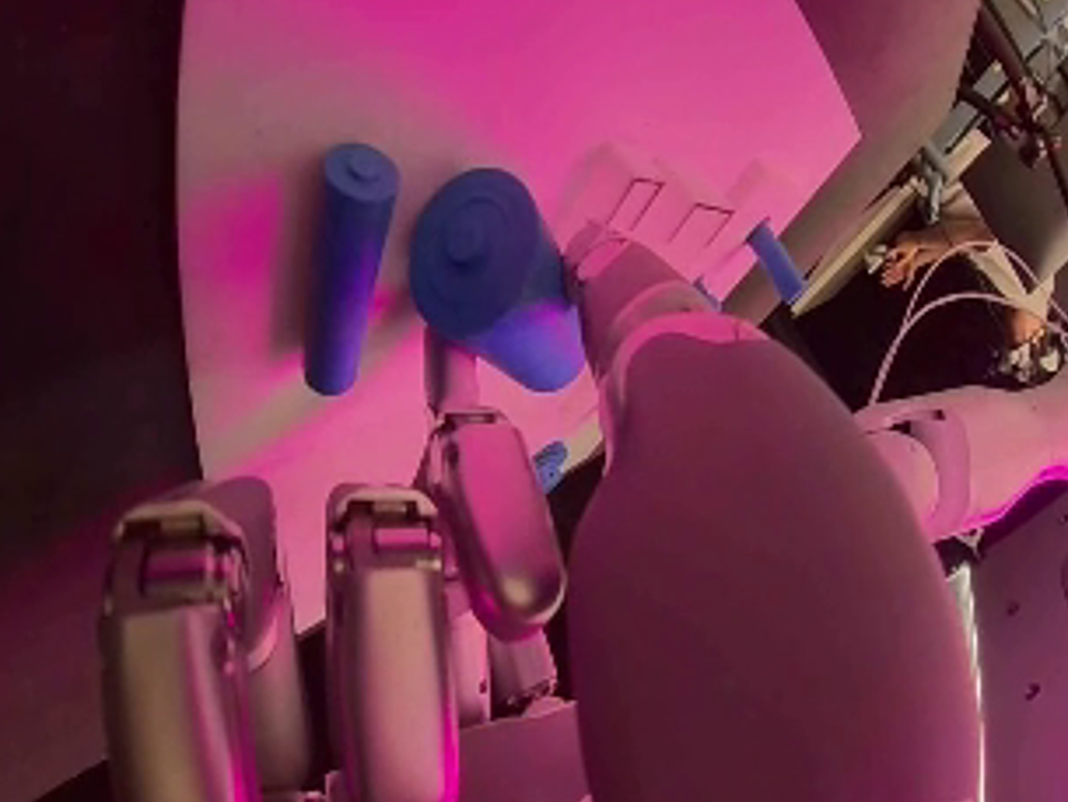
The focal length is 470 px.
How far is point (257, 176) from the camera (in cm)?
6.9
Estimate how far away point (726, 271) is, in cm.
29.4
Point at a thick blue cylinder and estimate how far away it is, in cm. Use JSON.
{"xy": [358, 183], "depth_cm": 7.2}
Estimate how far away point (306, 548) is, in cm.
19.7
